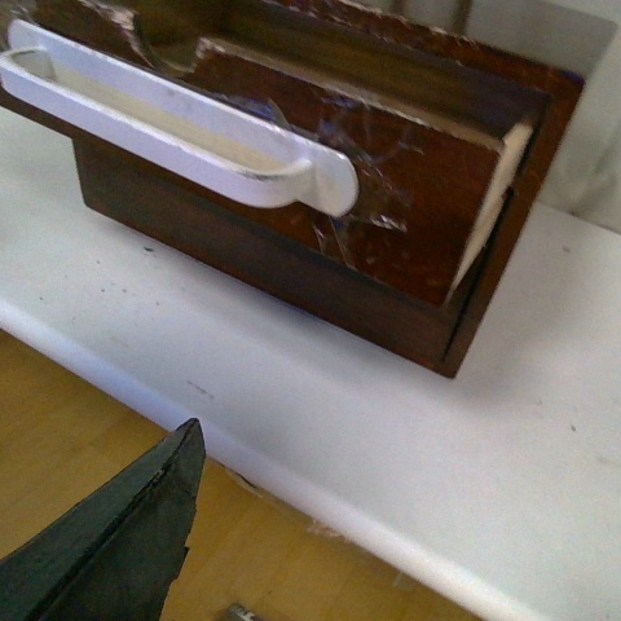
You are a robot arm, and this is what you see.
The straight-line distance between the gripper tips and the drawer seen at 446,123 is 14.1 centimeters.
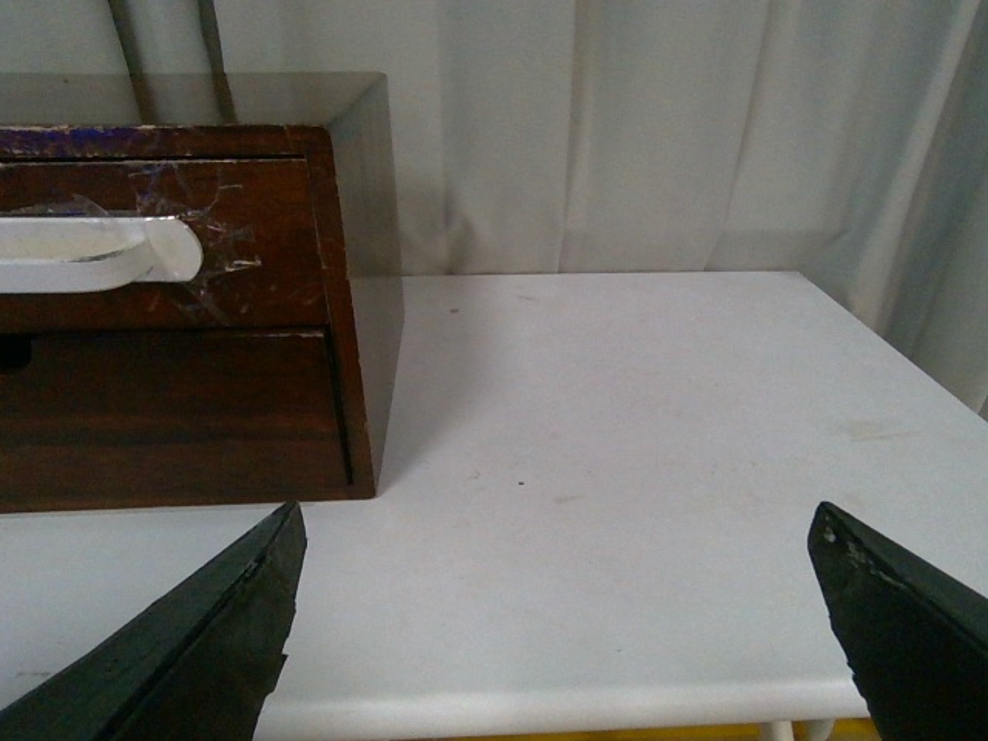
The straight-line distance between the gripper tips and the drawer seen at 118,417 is 30.5 centimeters.
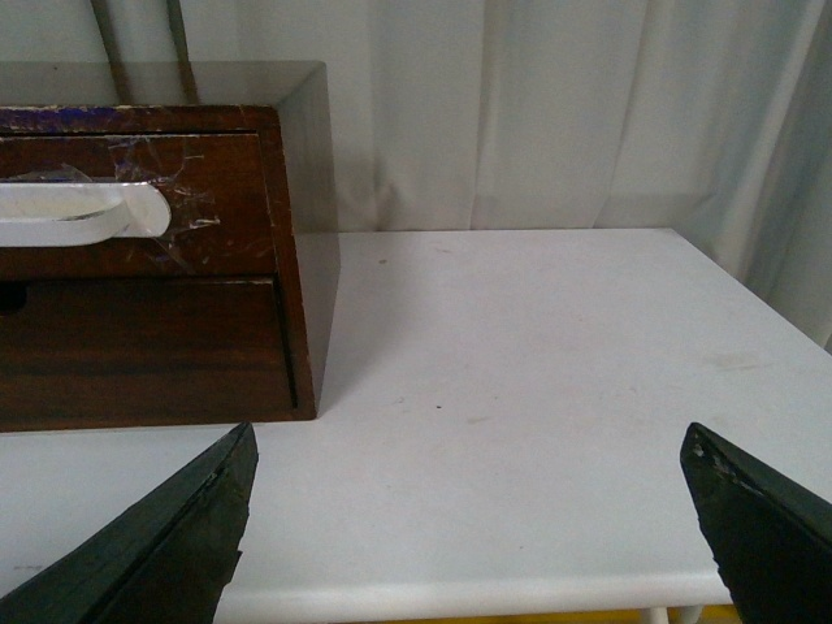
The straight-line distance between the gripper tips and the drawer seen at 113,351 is 30.0 centimeters.
